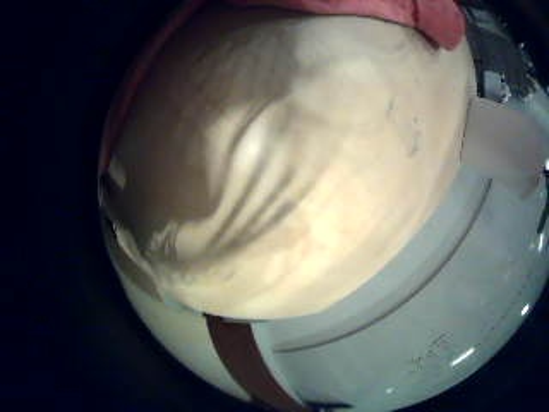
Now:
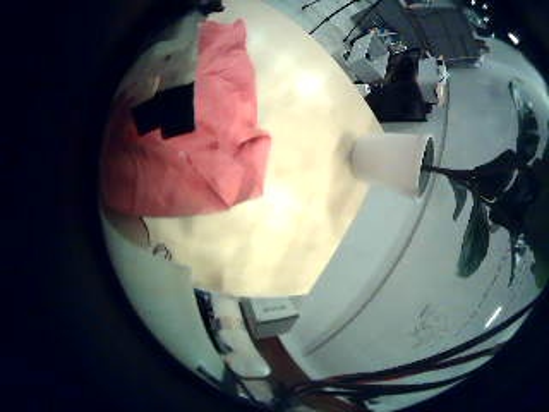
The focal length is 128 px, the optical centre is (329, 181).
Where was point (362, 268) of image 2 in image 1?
[383, 280]
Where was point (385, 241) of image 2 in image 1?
[420, 252]
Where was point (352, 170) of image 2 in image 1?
[468, 132]
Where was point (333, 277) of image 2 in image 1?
hidden
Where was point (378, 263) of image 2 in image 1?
[404, 277]
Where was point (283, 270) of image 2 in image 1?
[311, 293]
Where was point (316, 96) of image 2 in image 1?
out of view
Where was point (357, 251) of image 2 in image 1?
hidden
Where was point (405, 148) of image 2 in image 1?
out of view
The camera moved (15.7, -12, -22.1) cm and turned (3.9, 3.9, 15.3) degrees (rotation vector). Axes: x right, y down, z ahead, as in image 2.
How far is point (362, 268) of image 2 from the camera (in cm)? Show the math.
In image 1: (383, 280)
Lens distortion: too large to triangulate
Estimated depth ≈ 76.1 cm
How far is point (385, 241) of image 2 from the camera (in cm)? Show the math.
In image 1: (420, 252)
Lens distortion: too large to triangulate
Estimated depth ≈ 75.7 cm
